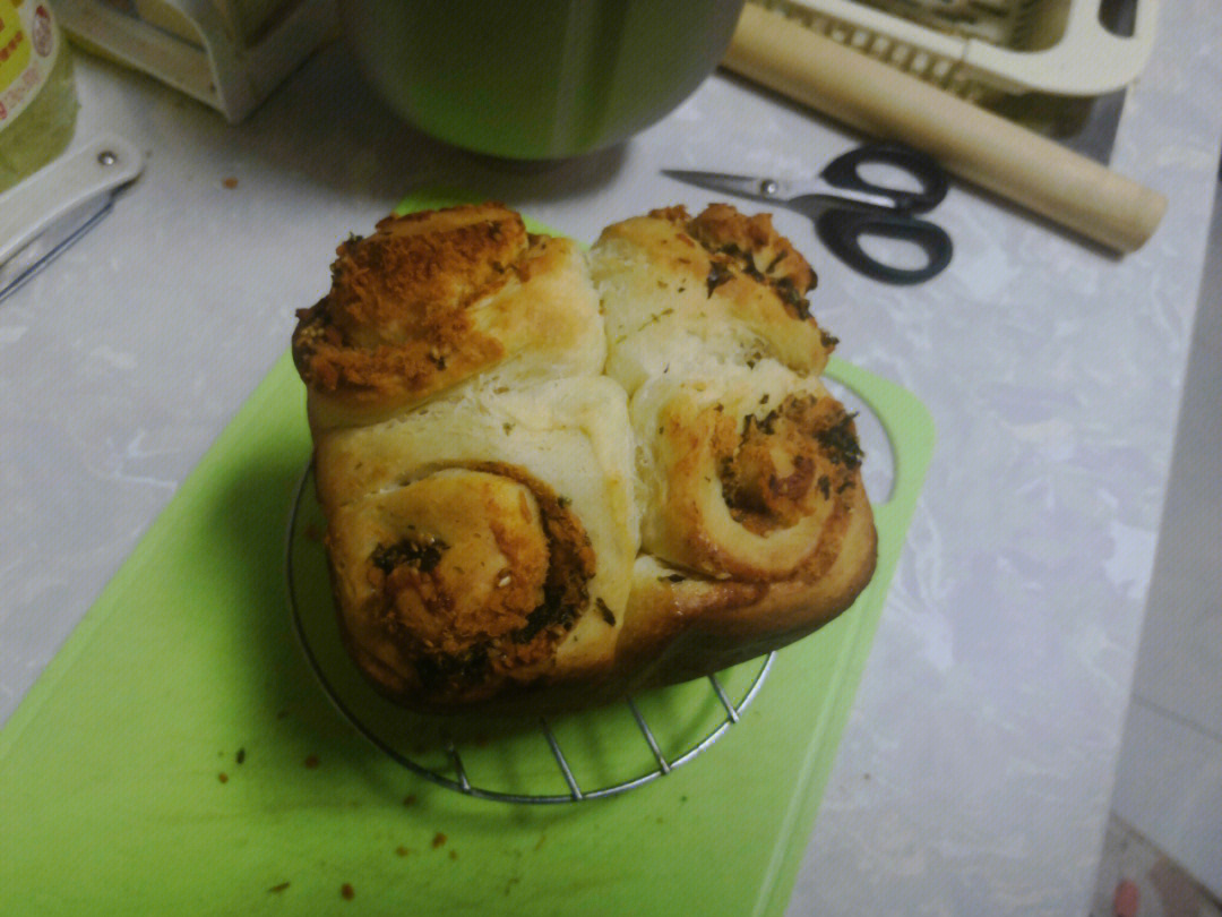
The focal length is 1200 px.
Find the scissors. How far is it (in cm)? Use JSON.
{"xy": [855, 207], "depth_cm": 48.4}
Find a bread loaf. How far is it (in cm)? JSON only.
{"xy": [577, 454], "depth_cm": 31.6}
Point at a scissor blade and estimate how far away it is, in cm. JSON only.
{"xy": [730, 183], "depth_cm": 48.9}
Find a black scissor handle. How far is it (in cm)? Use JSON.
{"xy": [886, 228], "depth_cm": 49.2}
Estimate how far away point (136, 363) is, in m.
0.417
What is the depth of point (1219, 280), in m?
0.654
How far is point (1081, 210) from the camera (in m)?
0.499
